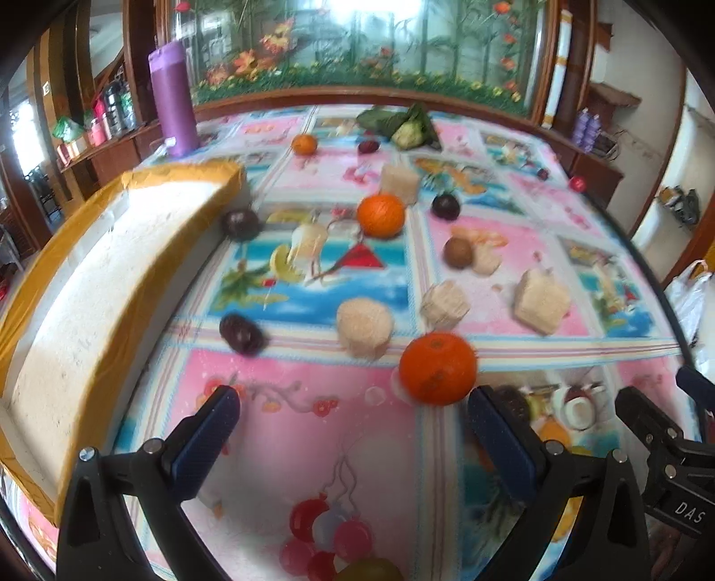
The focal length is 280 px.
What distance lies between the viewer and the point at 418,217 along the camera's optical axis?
0.216m

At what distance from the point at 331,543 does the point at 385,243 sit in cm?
18.3

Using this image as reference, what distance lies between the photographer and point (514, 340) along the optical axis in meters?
0.145

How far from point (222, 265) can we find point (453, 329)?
158mm

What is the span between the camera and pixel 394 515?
0.090 metres

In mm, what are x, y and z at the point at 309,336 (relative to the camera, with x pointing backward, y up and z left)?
(-144, -15, 23)

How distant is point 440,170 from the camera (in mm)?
287

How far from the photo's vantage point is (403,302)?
0.160 meters

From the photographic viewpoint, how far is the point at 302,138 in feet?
0.923

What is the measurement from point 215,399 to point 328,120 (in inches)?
18.23

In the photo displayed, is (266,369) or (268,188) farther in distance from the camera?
(268,188)

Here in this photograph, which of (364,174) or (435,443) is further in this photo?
(364,174)

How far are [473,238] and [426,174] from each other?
120mm

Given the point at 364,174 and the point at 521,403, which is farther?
the point at 364,174

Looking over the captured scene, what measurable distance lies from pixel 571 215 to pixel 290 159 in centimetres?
37.0

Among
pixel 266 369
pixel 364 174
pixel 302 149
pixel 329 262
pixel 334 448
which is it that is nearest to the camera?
pixel 334 448

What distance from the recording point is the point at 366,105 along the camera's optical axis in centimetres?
41.8

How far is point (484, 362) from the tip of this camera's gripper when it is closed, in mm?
72

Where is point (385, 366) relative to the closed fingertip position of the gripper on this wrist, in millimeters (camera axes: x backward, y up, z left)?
(-4, 6, -16)

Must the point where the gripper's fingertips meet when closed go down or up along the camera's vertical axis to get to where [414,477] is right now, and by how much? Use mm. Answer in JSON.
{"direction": "down", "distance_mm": 38}

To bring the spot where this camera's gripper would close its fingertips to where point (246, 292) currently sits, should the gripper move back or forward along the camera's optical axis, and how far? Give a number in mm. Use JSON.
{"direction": "forward", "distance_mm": 32}

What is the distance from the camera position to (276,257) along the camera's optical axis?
0.595 ft

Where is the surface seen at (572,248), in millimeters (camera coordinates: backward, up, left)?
(-211, 61, -225)

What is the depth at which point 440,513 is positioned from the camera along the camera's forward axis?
0.089 meters

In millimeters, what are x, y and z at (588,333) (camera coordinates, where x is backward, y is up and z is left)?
(-148, -19, -176)

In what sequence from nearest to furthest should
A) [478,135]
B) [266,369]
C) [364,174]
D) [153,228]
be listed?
[266,369] < [153,228] < [364,174] < [478,135]

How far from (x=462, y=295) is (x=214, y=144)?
46.2cm
